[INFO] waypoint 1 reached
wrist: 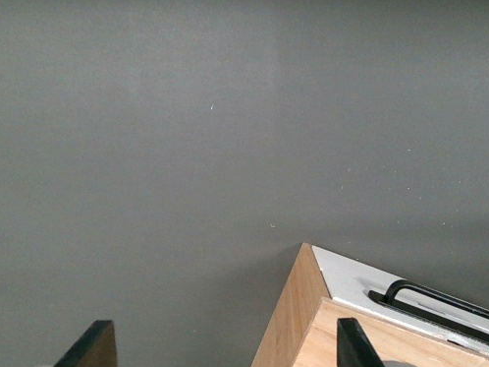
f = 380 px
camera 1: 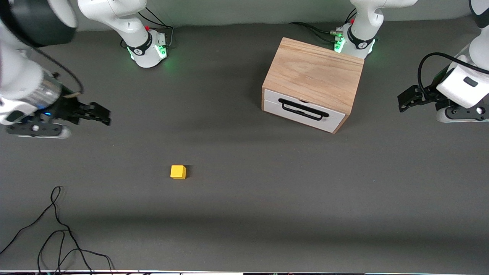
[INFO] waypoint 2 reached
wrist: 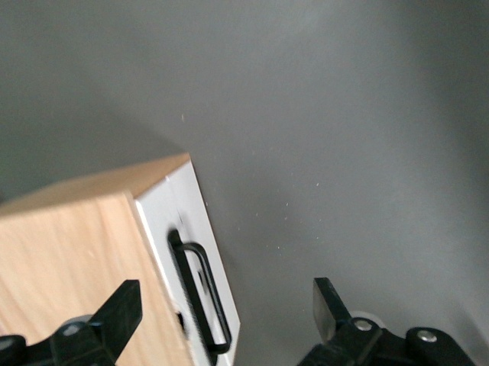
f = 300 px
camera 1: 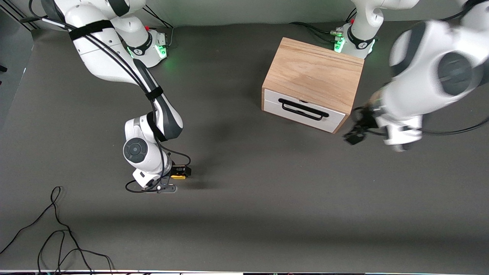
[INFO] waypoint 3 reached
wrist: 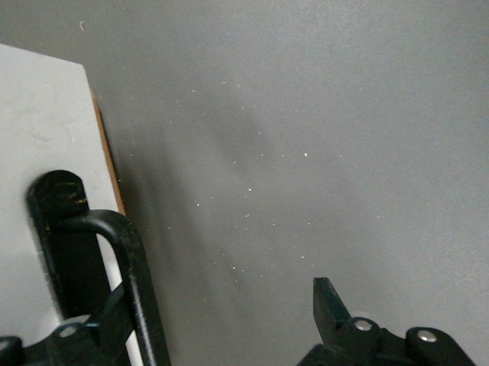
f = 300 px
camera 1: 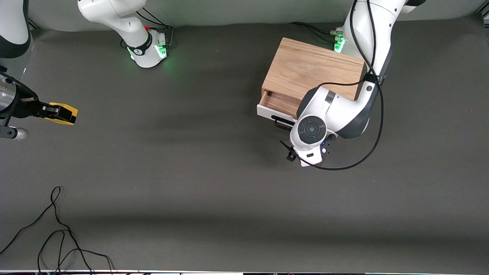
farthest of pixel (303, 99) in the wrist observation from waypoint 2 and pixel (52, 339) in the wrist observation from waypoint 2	pixel (303, 99) in the wrist observation from waypoint 2
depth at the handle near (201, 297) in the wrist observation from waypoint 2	38.4 centimetres
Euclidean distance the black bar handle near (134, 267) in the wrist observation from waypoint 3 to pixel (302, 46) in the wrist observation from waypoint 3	20.7 centimetres
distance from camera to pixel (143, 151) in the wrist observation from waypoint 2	49.0 centimetres
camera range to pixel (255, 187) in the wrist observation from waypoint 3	27.3 centimetres
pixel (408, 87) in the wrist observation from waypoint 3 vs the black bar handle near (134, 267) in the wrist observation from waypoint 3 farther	pixel (408, 87) in the wrist observation from waypoint 3
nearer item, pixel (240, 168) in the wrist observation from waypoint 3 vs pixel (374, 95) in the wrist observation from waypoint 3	pixel (374, 95) in the wrist observation from waypoint 3
